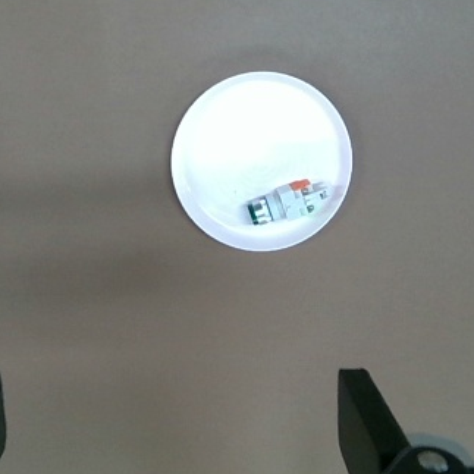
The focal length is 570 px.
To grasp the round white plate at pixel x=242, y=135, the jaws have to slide right.
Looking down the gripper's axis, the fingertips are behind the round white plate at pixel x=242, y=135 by 0.431 meters.
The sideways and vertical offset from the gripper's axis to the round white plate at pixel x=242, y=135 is 0.050 meters right and 0.050 meters up.
